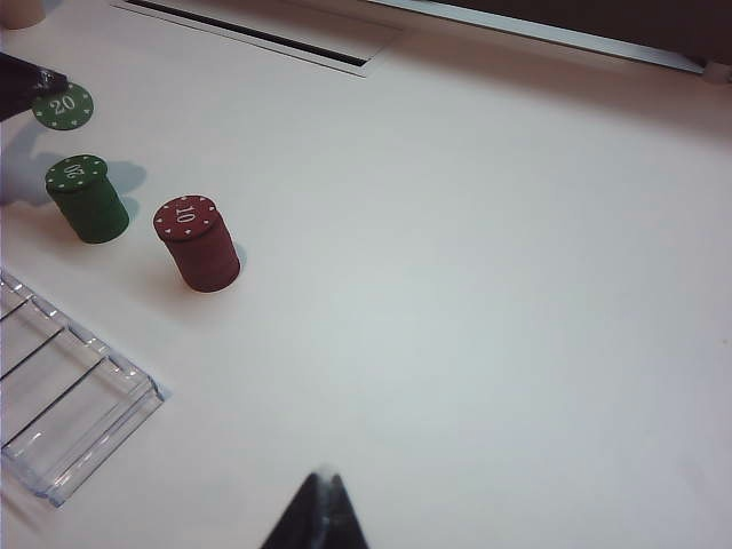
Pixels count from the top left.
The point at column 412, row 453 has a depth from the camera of 11.0 in.
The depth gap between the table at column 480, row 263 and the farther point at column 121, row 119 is 5.4 in.
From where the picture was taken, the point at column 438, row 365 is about 12.3 in away.
